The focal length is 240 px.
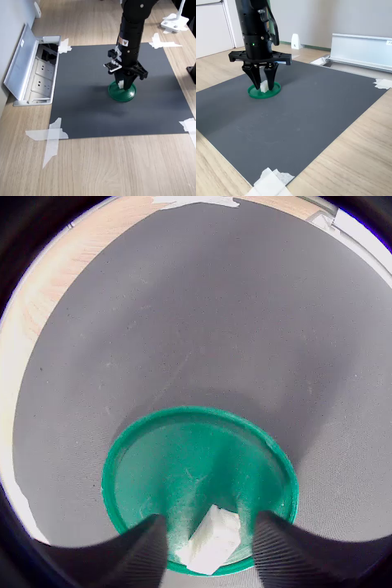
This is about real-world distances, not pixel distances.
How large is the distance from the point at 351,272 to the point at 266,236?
6.4 centimetres

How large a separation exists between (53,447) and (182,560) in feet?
0.314

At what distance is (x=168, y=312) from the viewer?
0.103 metres

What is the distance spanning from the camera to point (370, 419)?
0.273ft

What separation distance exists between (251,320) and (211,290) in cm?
2.5

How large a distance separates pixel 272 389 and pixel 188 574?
0.104m

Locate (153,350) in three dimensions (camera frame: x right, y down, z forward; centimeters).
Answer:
(-1.9, -1.9, 10.1)

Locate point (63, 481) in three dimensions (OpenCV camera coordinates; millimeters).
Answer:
(-82, 52, 100)

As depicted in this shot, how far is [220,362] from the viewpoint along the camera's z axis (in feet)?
0.316

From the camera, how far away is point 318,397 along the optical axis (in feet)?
0.292

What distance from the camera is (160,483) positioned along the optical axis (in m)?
0.090

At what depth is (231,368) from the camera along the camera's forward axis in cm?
9.5

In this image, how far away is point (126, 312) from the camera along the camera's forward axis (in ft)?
0.350

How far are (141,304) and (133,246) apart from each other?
2.44 inches

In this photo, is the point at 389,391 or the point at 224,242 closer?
the point at 389,391

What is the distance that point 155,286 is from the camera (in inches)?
4.20

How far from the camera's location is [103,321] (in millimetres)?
108

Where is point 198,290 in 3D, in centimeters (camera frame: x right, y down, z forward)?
(0.0, -4.9, 10.3)

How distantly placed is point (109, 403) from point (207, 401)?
0.150 ft
